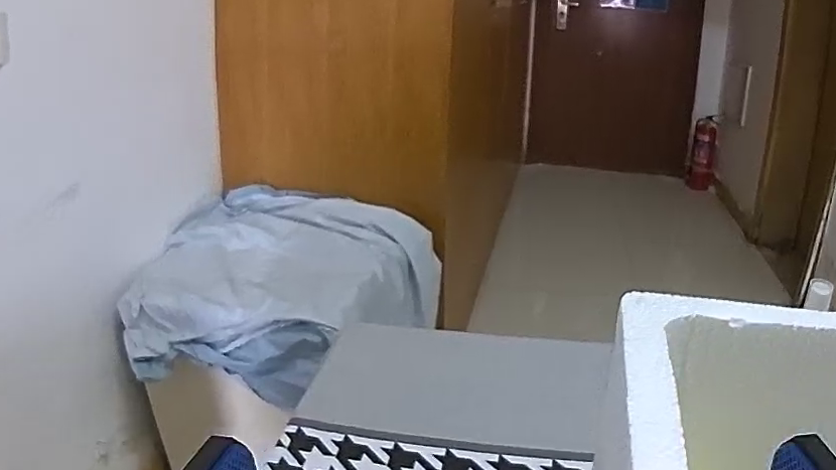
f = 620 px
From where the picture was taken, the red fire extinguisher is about 364.3 centimetres away.
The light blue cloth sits 111.7 centimetres from the camera.
